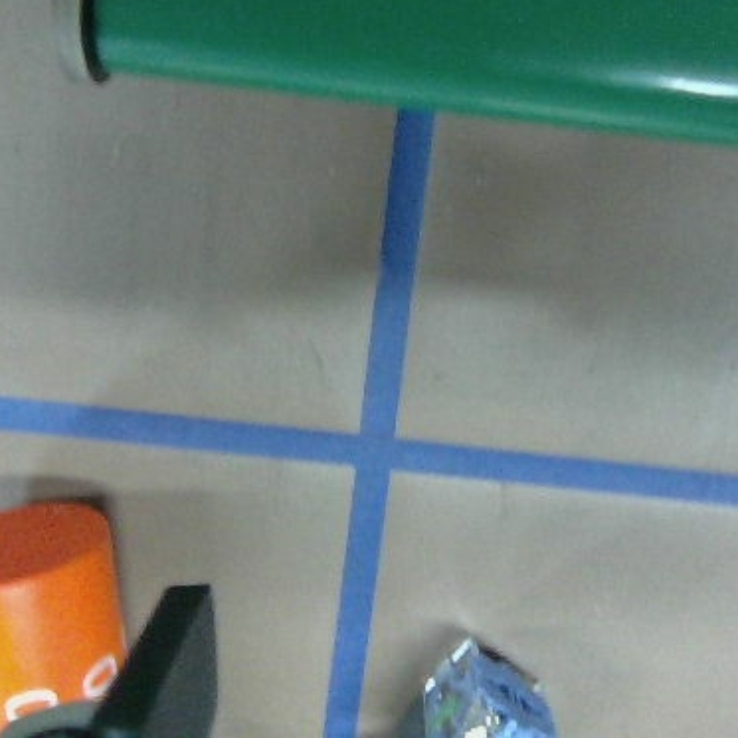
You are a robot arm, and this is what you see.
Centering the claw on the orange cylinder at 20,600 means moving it 11.0cm to the left and 2.8cm down.
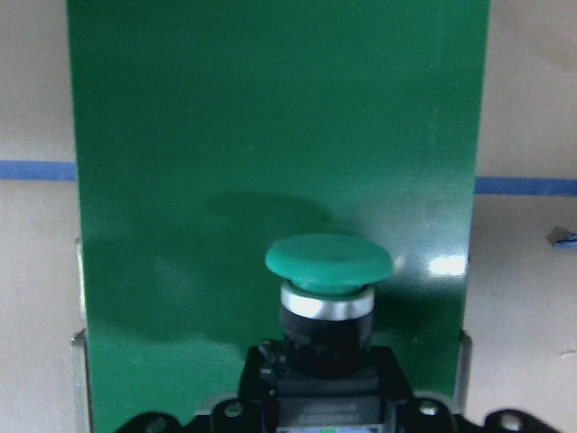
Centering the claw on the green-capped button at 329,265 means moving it 0.0cm to the right and 4.5cm up.
